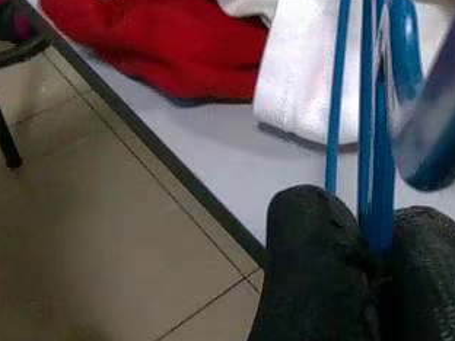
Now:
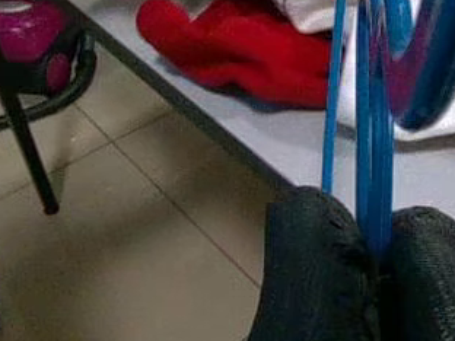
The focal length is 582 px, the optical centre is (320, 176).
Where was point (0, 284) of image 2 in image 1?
out of view
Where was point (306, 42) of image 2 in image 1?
[227, 31]
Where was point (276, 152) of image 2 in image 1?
[190, 149]
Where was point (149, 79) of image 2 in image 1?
[68, 56]
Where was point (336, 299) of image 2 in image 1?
on the gripper
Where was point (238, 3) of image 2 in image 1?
out of view
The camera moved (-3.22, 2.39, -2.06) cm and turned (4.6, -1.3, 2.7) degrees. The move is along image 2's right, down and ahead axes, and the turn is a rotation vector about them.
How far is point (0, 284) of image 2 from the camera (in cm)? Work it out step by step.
Match in image 1: out of view, so can't triangulate
Depth by eye ≈ 105.8 cm
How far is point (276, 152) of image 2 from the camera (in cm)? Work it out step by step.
Match in image 1: (190, 149)
Lens distortion: small
Without the rotation = (190, 149) rotated by (-4.6, 1.3, -2.7) degrees = (204, 202)
Parallax in x = 204 − 276 = -72 px
Pixels from centre = 204 − 320 = -116 px
Depth = (focal length × move right − pixels from centre × move ahead) ÷ parallax = (582 × (-3.22) − (-116) × (-2.06)) ÷ (-72) = (-1874.04 − 238.96) ÷ (-72) = -2113 ÷ (-72) = 29.3 cm
